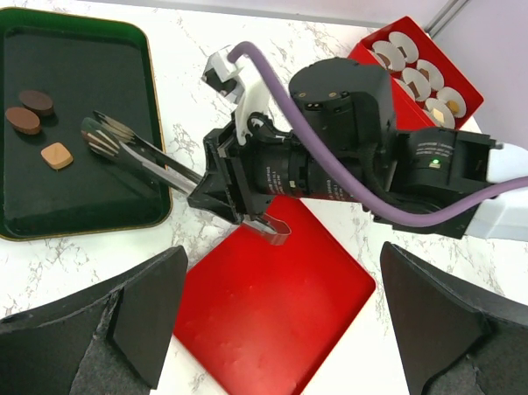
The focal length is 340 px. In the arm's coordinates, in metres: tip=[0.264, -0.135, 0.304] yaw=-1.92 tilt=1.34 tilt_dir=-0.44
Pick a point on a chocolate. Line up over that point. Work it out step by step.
Chocolate: pixel (24, 121)
Where the gripper would land: (192, 329)
Gap right in the picture: about -0.216 m
Gap up in the picture: about 0.214 m
Picture right, in the arm's axes = (cos(yaw), sin(yaw)) = (cos(-1.92), sin(-1.92)) = (-0.342, -0.940)
Picture up, in the arm's axes = (-sin(yaw), cos(yaw)) = (0.940, -0.342)
Move = gap right * picture right + gap up * picture up = -0.216 * (-0.342, -0.940) + 0.214 * (0.940, -0.342) = (0.275, 0.130) m
Target = tip + move = (0.264, -0.135) + (0.275, 0.130) = (0.539, -0.005) m
Length of the move = sqrt(0.275^2 + 0.130^2) = 0.304 m
Lined up before the move (within 0.02 m)? 0.304 >= 0.02, so no
